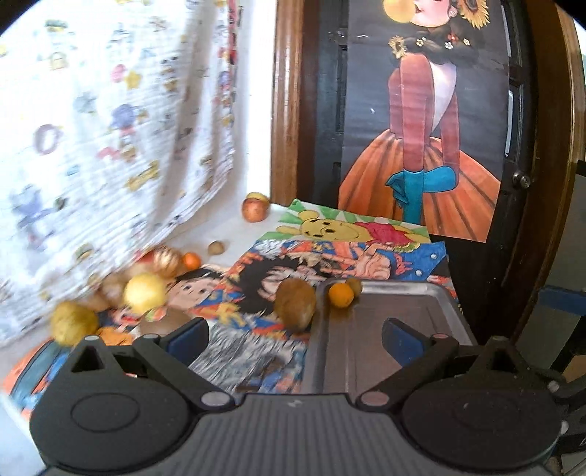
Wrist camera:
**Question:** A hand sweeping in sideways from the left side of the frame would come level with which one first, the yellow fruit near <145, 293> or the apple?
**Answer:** the yellow fruit

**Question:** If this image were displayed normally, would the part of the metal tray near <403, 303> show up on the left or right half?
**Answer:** right

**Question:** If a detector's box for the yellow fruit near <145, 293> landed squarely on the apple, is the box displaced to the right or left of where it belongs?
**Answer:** right

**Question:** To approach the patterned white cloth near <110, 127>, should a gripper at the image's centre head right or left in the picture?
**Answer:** left

